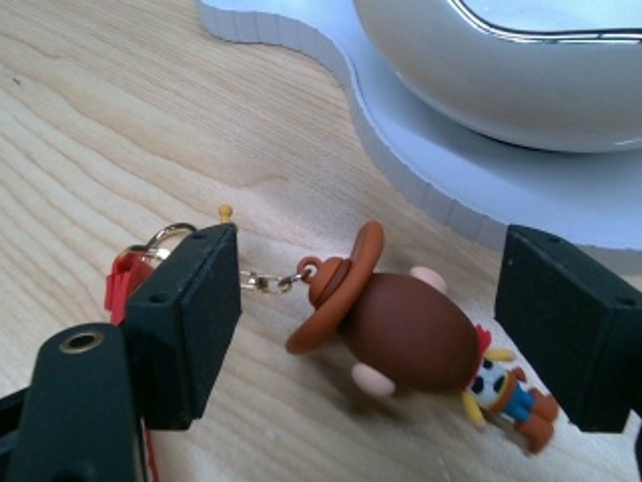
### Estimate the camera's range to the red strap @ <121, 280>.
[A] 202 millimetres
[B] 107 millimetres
[B]

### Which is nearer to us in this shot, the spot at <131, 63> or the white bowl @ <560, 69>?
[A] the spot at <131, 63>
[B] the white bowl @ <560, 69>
[B]

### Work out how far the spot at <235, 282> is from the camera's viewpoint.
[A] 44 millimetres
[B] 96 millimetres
[B]

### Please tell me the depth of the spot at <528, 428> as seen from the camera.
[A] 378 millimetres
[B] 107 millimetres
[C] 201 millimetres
[B]

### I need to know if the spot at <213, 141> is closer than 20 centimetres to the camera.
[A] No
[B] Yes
[B]

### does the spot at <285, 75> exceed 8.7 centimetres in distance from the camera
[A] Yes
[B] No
[A]

